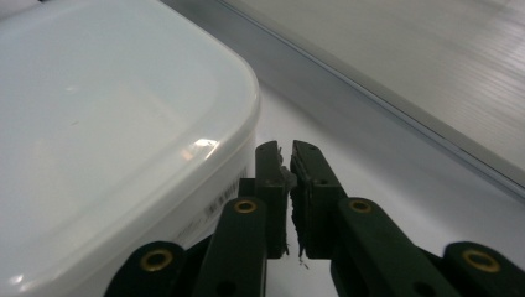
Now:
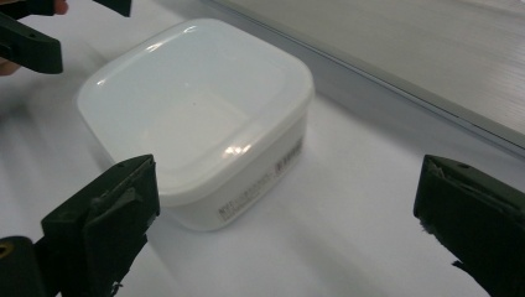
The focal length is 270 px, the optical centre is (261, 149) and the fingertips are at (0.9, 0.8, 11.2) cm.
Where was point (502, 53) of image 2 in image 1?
[497, 59]
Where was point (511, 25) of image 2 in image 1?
[508, 24]
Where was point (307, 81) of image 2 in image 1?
[252, 88]
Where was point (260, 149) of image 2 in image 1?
[171, 204]
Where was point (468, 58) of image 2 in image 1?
[459, 63]
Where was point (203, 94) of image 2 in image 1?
[95, 105]
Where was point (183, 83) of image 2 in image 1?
[66, 87]
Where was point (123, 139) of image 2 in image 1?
out of view
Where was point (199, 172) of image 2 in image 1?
[58, 253]
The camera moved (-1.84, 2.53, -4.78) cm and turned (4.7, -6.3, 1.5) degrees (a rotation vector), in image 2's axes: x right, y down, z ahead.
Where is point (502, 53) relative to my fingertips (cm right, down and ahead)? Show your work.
Same point in image 1: (497, 59)
Lens distortion: small
With the camera's turn undone = (497, 59) rotated by (-4.7, 6.3, -1.5) degrees = (545, 68)
Parallax in x = 545 - 502 = 43 px
Pixels from centre = 545 - 261 = 284 px
Depth = (focal length × move right - pixels from centre × move ahead) / parallax = (270 × (-1.84) - 284 × (-4.78)) / 43 = (-496.8 - (-1357.52)) / 43 = 860.72 / 43 = 20.0 cm
Right of the camera ≈ 18.0 cm
Down from the camera ≈ -7.2 cm
Offset = (right, down, depth) - fingertips = (18.0, -7.2, 20.0) - (0.9, 0.8, 11.2) = (17.1, -8.0, 8.8) cm
If I closed now, would that point be between the fingertips? no
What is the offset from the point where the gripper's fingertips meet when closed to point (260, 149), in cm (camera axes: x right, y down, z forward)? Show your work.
Same point in image 1: (171, 204)
Lens distortion: small
With the camera's turn undone = (171, 204) rotated by (-4.7, 6.3, -1.5) degrees = (203, 227)
Parallax in y = 227 - 149 = 78 px
Pixels from centre = 227 - 149 = 78 px
Depth = (focal length × move down - pixels from centre × move ahead) / parallax = (270 × 2.53 - 78 × (-4.78)) / 78 = (683.1 - (-372.84)) / 78 = 1055.94 / 78 = 13.5 cm
Right of the camera = (x - centre x) × depth / focal length = (260 - 261) × 13.5 / 270 = -0.1 cm
Down from the camera = (y - centre y) × depth / focal length = (149 - 149) × 13.5 / 270 = 0.0 cm
Offset = (right, down, depth) - fingertips = (-0.1, 0.0, 13.5) - (0.9, 0.8, 11.2) = (-1.0, -0.8, 2.3) cm
If I closed now, would that point be between the fingertips? no
